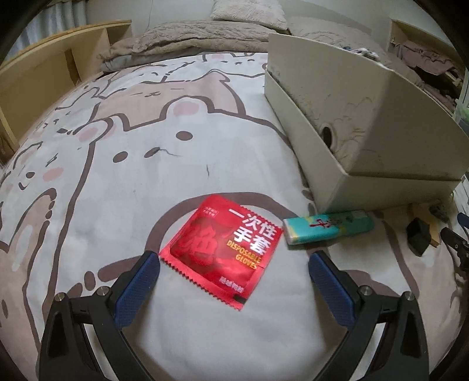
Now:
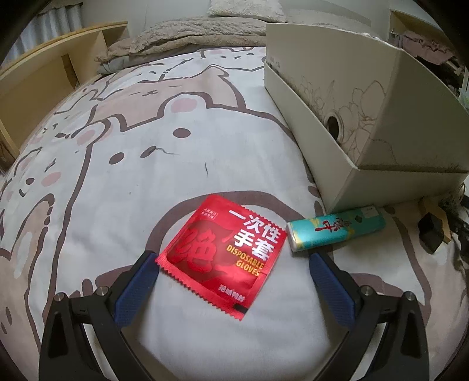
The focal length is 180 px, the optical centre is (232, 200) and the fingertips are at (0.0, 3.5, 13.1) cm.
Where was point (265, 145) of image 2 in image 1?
[263, 150]
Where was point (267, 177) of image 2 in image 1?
[264, 180]
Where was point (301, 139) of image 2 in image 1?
[297, 146]
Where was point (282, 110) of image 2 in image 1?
[280, 118]
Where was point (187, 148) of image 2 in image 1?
[189, 150]
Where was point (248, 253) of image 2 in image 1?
[247, 248]
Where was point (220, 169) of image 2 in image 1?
[220, 171]
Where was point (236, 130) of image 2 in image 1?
[236, 135]
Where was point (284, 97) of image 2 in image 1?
[283, 106]
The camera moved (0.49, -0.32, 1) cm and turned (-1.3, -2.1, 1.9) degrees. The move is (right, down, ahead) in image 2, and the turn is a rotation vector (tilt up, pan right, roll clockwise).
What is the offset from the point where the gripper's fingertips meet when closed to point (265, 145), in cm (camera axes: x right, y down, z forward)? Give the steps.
Same point in image 1: (263, 150)
Lens distortion: small
Corrected for the turn = (263, 150) rotated by (1.3, 2.1, -1.9) degrees = (268, 144)
Parallax in x = 268 - 265 = 3 px, too small to triangulate
Depth: about 16.5 cm
Right of the camera: about 3.2 cm
Down from the camera: about -5.3 cm
Offset = (right, down, depth) - fingertips = (3.2, -5.3, 16.5) - (0.0, 3.5, 13.1) = (3.2, -8.8, 3.4) cm
Between the fingers? no
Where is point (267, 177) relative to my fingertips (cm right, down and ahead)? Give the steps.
Same point in image 1: (264, 180)
Lens distortion: small
Corrected for the turn = (264, 180) rotated by (1.3, 2.1, -1.9) degrees = (270, 175)
Parallax in x = 270 - 267 = 3 px, too small to triangulate
Depth: about 14.0 cm
Right of the camera = (x - centre x) * depth / focal length = (267 - 232) * 14.0 / 180 = 2.7 cm
Down from the camera = (y - centre y) * depth / focal length = (177 - 200) * 14.0 / 180 = -1.8 cm
Offset = (right, down, depth) - fingertips = (2.7, -1.8, 14.0) - (0.0, 3.5, 13.1) = (2.7, -5.3, 0.9) cm
Between the fingers? no
